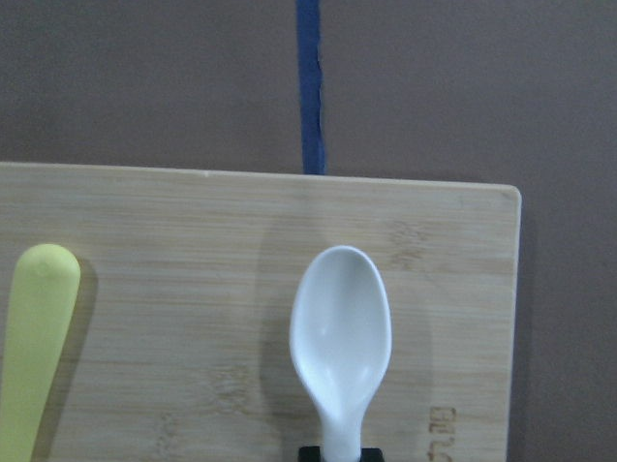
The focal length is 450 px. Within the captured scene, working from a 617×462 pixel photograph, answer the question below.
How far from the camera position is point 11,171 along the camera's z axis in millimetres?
166

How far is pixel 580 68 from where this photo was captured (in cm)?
18.6

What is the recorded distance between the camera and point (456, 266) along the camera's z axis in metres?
0.170

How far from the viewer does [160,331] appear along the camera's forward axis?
0.167m

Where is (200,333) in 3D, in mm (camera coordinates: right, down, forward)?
(-40, 38, 167)

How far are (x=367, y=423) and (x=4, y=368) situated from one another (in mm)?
133

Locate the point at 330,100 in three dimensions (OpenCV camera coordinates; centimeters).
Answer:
(0.9, -5.3, 18.4)

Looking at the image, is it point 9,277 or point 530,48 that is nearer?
point 9,277

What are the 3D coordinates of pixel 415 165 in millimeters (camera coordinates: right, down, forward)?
(44, -27, 185)

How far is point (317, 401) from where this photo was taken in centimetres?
14.6

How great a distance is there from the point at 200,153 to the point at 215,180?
0.072 ft

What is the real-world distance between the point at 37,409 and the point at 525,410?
0.189 meters

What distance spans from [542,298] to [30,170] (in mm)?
206

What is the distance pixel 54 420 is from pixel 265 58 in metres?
0.161

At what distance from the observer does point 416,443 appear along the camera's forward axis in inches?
6.65

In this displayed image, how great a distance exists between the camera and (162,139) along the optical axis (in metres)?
0.183

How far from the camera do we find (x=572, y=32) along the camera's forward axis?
7.33 inches

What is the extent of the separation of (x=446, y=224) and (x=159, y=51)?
0.437 feet

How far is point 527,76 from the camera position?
18.6 cm
